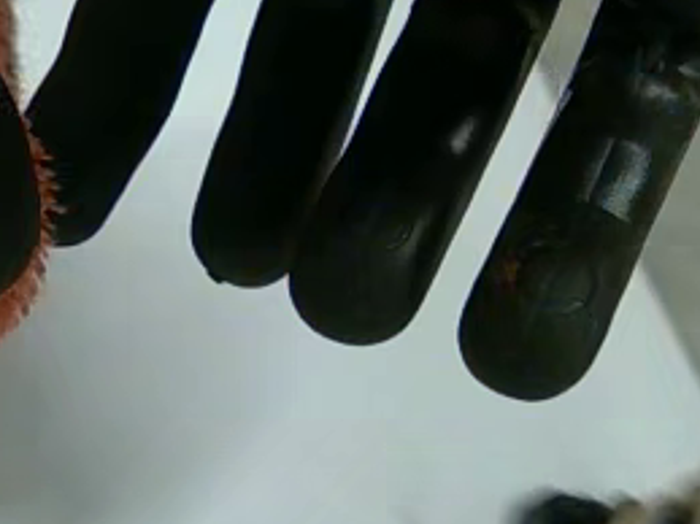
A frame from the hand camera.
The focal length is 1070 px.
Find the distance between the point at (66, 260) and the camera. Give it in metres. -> 0.238 m.
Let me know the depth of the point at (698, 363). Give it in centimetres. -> 66.2 cm.
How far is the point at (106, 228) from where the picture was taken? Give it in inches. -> 10.0 in.
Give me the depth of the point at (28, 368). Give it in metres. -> 0.214 m.
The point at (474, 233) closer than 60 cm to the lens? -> Yes.
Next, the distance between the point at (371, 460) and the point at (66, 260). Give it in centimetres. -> 11.5 cm.
